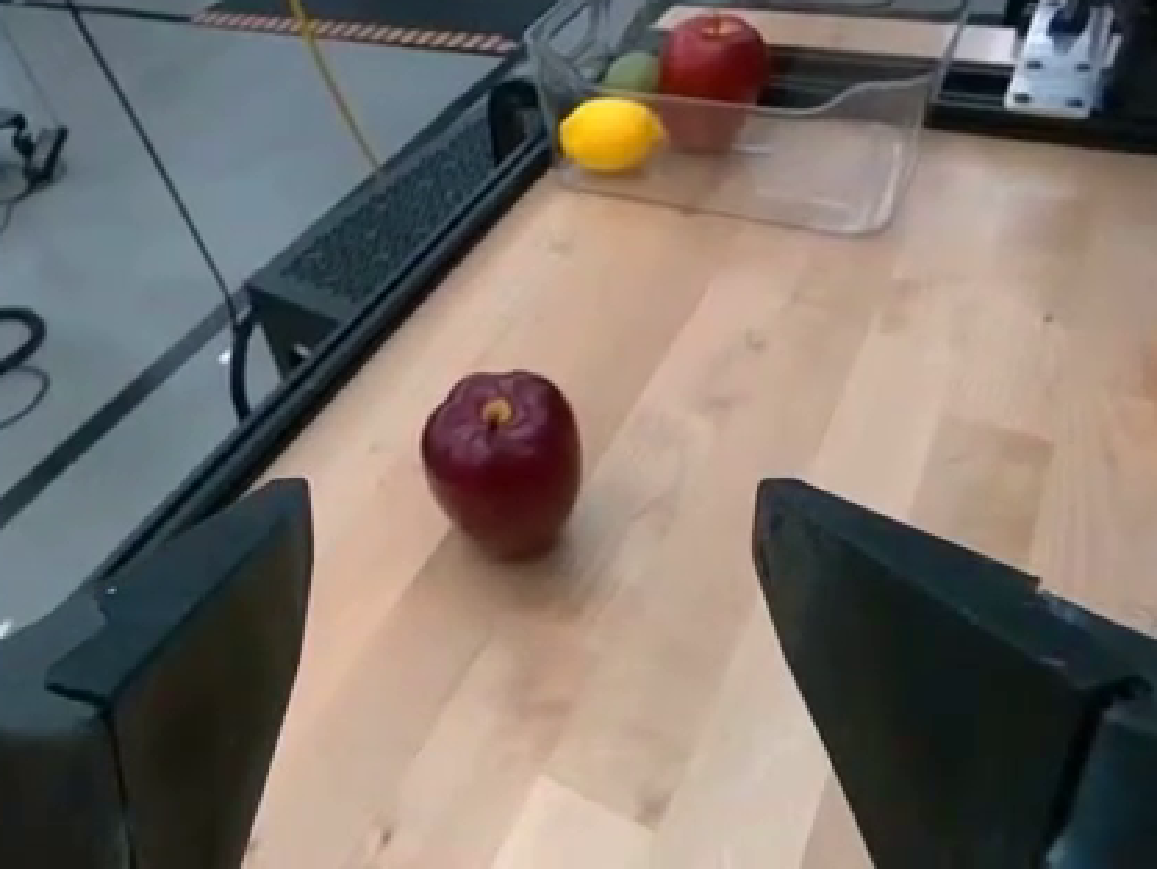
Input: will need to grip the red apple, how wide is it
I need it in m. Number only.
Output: 0.068
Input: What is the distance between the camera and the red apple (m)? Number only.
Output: 0.368
